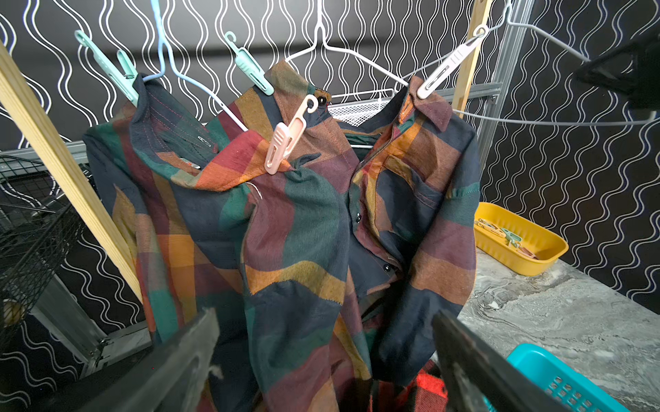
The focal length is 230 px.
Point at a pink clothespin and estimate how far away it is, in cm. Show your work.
Pixel: (287, 135)
Endpoints: (265, 169), (310, 94)
Size in pixels = √((310 - 265)² + (169 - 94)²) = 87 px
True size ≈ 7.3 cm
Depth = focal length · true size / size in pixels = 230 · 7.3 / 87 = 19.3 cm
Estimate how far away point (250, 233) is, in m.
0.213
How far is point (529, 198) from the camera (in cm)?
73.2
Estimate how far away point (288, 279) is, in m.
0.218
